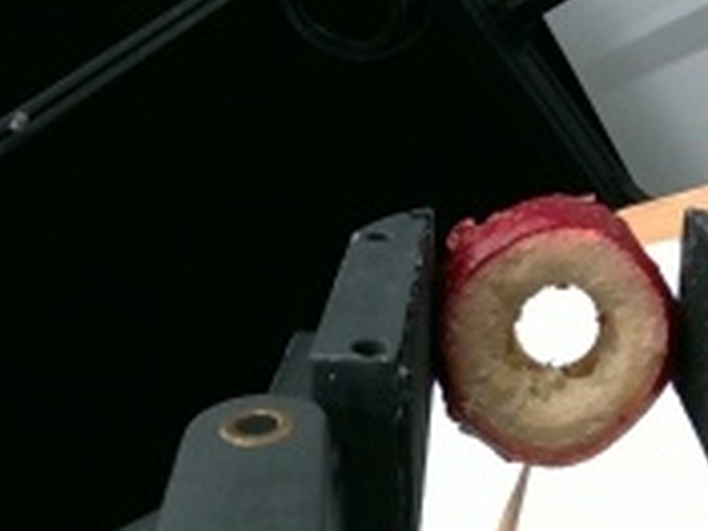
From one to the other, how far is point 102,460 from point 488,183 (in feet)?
2.664

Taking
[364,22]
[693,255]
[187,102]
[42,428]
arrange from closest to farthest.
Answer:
1. [693,255]
2. [42,428]
3. [187,102]
4. [364,22]

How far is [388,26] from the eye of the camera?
157.1 centimetres

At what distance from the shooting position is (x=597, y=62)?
1771 millimetres

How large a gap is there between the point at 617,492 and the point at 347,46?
128.3cm

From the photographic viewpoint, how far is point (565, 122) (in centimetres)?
155.6

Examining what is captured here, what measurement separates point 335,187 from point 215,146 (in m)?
0.214

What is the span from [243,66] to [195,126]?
5.25 inches

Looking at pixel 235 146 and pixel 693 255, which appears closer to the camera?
pixel 693 255

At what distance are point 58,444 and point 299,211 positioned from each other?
50.1 centimetres

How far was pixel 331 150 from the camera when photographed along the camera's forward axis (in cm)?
152.2

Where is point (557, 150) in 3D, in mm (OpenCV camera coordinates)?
(375, -211, 1567)

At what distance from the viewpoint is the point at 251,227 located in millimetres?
1451

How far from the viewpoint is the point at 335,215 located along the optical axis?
151.5 centimetres

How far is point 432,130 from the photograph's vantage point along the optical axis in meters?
1.603

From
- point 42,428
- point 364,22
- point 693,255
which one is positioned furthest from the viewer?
point 364,22

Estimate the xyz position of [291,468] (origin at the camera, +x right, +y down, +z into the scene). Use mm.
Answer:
(-4, 15, 66)

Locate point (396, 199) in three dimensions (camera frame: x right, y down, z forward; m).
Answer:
(0.080, -0.119, 1.564)

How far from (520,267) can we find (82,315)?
130.4cm

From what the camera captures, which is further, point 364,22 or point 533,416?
point 364,22

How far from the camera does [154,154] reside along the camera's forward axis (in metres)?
1.392

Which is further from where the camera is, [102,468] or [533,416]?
[102,468]

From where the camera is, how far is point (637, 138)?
1.809 metres
